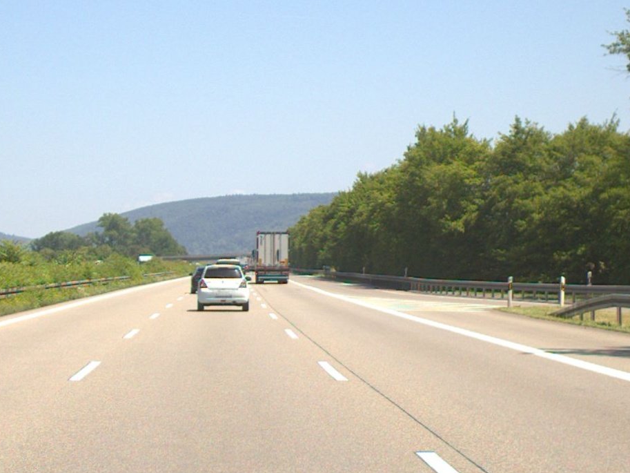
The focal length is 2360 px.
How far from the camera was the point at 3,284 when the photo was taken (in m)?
70.1

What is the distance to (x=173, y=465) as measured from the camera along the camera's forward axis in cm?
1788

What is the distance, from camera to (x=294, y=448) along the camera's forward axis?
19.6 m

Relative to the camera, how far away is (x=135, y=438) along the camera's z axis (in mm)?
20566

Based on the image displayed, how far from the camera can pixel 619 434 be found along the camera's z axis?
21.0 metres

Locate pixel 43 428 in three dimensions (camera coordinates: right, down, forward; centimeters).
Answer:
(-251, 176, 2182)

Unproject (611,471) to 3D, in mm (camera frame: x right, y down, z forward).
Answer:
(2192, 1726, 17578)

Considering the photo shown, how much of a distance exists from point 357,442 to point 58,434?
8.79ft

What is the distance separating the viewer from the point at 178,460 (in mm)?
18202

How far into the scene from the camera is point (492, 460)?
18.5m

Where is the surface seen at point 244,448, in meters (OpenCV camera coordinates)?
(-0.58, 1.75, 19.64)

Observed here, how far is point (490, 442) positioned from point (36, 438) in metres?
3.92

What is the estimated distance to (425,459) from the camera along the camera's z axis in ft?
60.7

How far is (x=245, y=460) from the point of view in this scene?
18283mm
